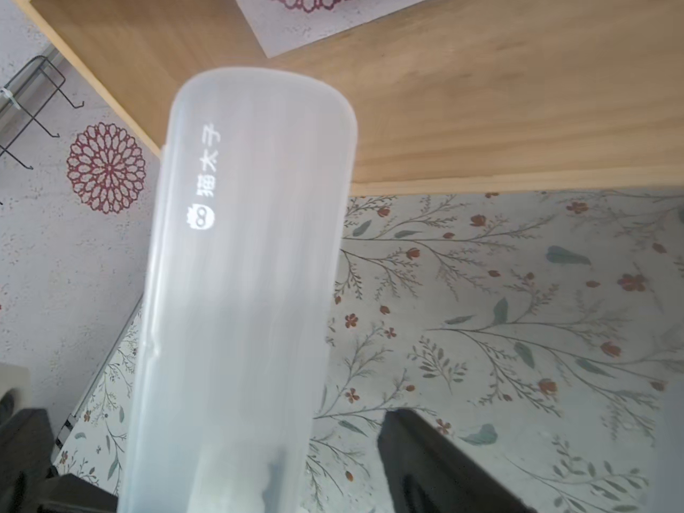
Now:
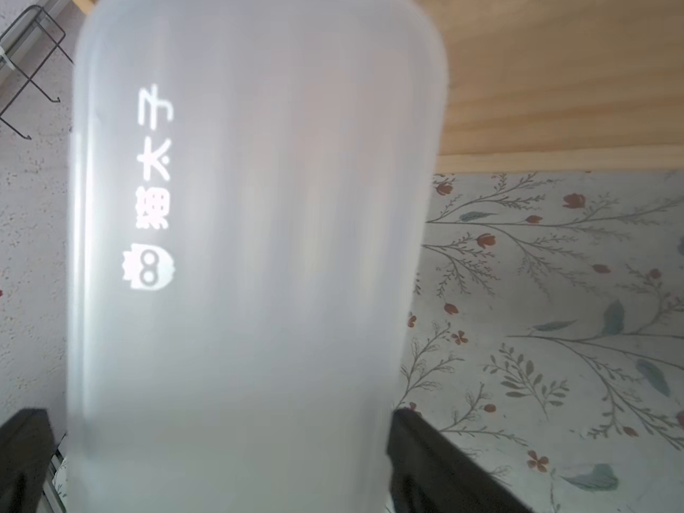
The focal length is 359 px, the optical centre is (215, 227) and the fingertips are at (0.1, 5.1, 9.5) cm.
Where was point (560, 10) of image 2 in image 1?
[421, 84]
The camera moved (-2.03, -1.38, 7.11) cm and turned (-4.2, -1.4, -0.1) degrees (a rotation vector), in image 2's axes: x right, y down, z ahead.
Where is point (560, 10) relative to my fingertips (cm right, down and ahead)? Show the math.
In image 1: (421, 84)
Lens distortion: small
Without the rotation = (421, 84) rotated by (4.2, 1.4, 0.1) degrees = (440, 51)
Shift in x = 440 - 560 = -120 px
Pixels from centre = 440 - 215 = 225 px
Depth = (focal length * move right - pixels from centre * move ahead) / shift = (359 * (-2.03) - 225 * 7.11) / (-120) = (-728.77 - 1599.75) / (-120) = -2328.52 / (-120) = 19.4 cm
Right of the camera: about 18.8 cm
Down from the camera: about -10.9 cm
Offset = (right, down, depth) - fingertips = (18.8, -10.9, 19.4) - (0.1, 5.1, 9.5) = (18.7, -16.0, 9.9) cm
Between the fingers? no
